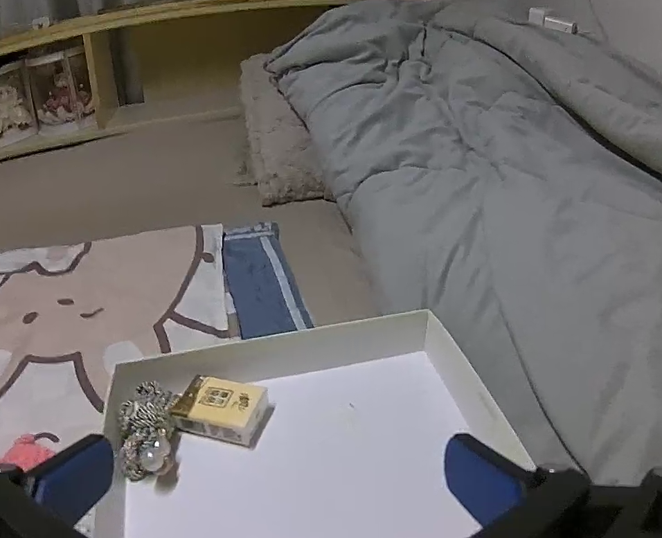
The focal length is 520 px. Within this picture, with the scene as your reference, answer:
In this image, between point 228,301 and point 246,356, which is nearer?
point 246,356

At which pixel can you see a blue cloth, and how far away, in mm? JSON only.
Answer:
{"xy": [261, 281], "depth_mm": 627}

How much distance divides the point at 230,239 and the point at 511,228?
39.0cm

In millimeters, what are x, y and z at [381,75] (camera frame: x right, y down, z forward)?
(88, -322, 813)

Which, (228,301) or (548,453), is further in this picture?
(228,301)

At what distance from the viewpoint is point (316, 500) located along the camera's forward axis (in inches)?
14.65

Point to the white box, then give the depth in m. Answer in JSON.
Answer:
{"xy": [341, 494], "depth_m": 0.377}

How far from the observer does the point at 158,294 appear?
605mm

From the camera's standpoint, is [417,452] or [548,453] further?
[417,452]

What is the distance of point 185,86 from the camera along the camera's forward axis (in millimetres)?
1347

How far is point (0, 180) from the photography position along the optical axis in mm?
970

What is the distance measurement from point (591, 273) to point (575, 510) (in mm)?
377

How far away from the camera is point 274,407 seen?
0.46m

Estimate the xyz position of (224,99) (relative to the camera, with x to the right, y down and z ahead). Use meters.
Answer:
(-0.274, -0.451, 1.289)

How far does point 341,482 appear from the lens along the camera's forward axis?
387mm

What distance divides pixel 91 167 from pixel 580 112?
923mm

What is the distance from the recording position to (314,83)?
81.7cm

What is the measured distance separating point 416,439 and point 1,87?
1.28 m

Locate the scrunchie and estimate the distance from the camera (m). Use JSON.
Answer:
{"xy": [145, 429], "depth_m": 0.395}

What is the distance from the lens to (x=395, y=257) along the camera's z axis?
595 mm
